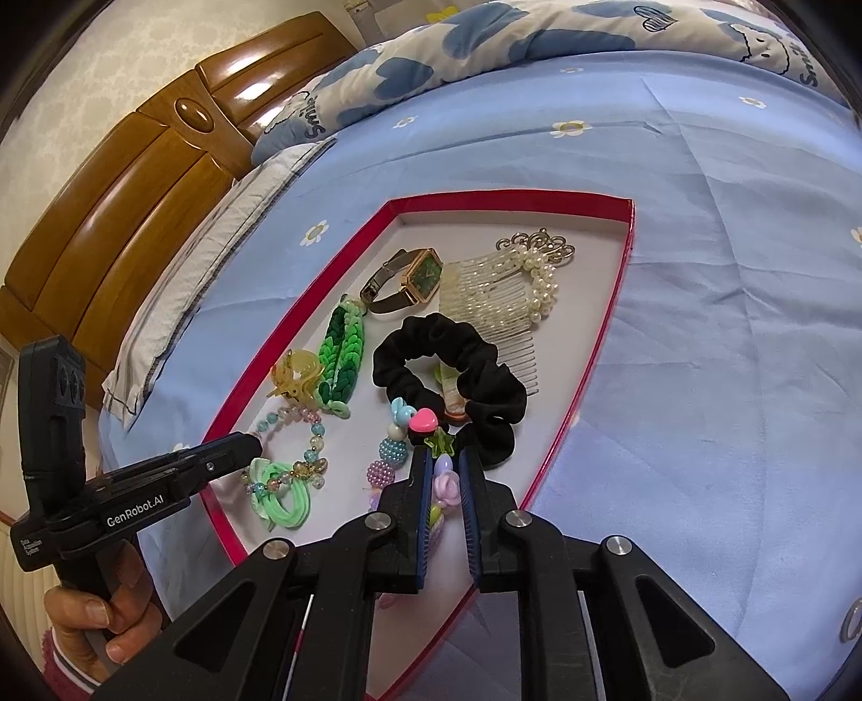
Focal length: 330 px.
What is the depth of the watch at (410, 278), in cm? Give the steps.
Real size ~ 5.8 cm
Edges: (371, 312), (437, 255)
Apparent size = sqrt((437 - 371)**2 + (312 - 255)**2) = 87 px
Distance from the camera = focal length * real size / apparent size = 330 * 5.8 / 87 = 22.0 cm
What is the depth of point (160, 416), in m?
0.326
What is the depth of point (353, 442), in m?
0.180
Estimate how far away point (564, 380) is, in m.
0.147
